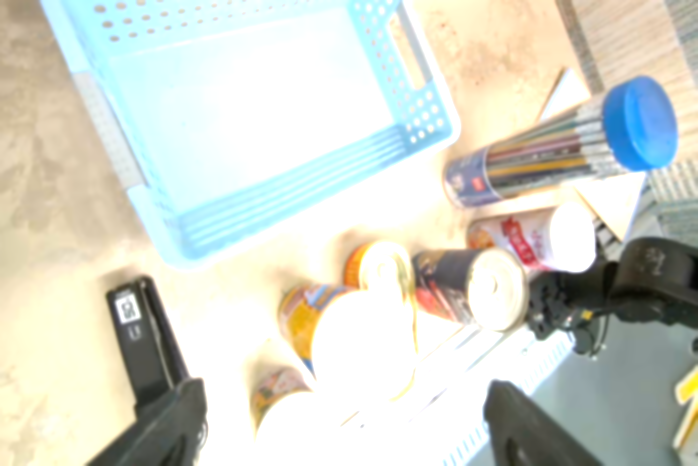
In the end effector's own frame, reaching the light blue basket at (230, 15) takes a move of 11.8 cm left, 12.3 cm up and 29.1 cm forward.
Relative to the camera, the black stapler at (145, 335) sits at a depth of 23.4 cm.
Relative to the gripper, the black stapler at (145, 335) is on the left.
